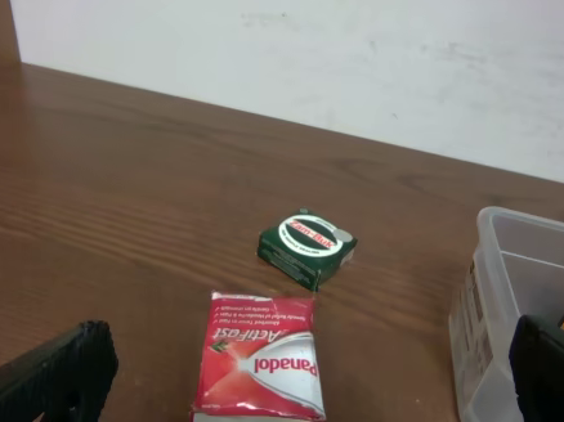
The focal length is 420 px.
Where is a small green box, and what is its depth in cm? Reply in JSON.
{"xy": [304, 246], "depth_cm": 34.4}
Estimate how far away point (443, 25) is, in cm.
52.3
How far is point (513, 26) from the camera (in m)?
0.510
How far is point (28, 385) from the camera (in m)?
0.068
